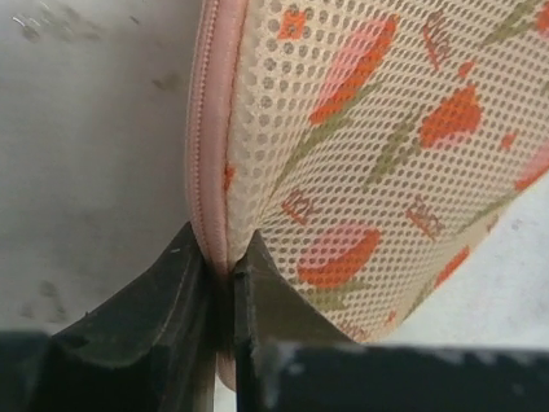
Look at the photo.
Along the optical axis, the point at (373, 96) is offset behind the point at (316, 43) by 2.3 centimetres.
The point at (214, 272) lies at roughly 12.1 centimetres from the camera.
Between the point at (275, 127) and the point at (430, 292), the lens is nearest to the point at (275, 127).
The distance between the lens and the point at (40, 172) is 14.6 centimetres.
The point at (316, 43) and the point at (275, 127) sit about 1.9 centimetres from each other.
The point at (214, 272) lies at a distance from the point at (146, 3) of about 7.7 centimetres.
The point at (146, 3) appears at a camera distance of 14.8 centimetres.
